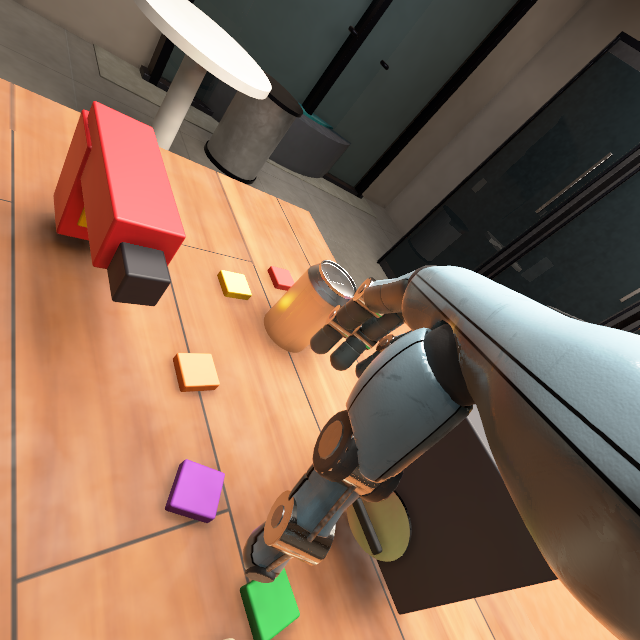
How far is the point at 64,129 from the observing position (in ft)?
1.393

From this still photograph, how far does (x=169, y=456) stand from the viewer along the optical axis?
11.00 inches

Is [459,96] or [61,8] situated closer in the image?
[61,8]

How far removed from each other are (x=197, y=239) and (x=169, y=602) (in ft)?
1.209

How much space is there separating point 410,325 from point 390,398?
1.47 inches

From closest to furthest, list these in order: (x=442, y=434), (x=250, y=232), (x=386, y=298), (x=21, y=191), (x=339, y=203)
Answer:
(x=442, y=434) → (x=386, y=298) → (x=21, y=191) → (x=250, y=232) → (x=339, y=203)

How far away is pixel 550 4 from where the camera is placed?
10.975ft

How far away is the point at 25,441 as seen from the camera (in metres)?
0.228

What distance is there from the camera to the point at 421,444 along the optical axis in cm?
10.8

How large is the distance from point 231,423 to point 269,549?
0.212 metres

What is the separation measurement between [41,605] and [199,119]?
3.080 meters

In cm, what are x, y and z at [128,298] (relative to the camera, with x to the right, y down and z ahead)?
(-12.3, -1.4, 23.5)

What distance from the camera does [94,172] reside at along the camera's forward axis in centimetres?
25.4

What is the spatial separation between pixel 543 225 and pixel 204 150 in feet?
7.715

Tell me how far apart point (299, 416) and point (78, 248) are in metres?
0.269

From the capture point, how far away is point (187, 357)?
33.2 cm

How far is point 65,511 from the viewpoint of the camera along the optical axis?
22.0cm

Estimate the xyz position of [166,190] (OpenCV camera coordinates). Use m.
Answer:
(-0.111, -0.093, 0.265)

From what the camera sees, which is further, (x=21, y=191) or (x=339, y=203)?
(x=339, y=203)

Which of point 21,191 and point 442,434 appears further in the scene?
point 21,191

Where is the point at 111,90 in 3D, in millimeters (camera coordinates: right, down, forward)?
(-1230, -1354, 2163)

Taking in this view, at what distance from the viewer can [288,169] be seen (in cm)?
330.0

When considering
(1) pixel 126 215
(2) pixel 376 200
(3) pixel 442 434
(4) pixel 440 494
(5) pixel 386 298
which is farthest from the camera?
(2) pixel 376 200
